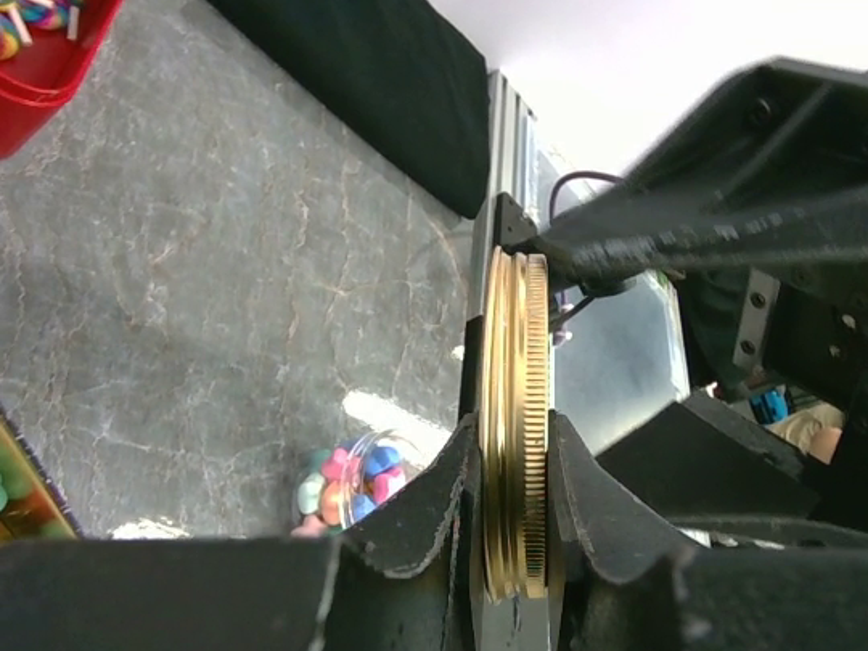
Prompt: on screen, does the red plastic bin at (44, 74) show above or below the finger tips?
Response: above

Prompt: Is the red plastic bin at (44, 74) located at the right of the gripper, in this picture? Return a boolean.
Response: false

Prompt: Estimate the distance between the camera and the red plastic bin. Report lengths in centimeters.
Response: 30

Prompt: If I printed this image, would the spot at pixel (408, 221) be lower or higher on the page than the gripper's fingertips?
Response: higher

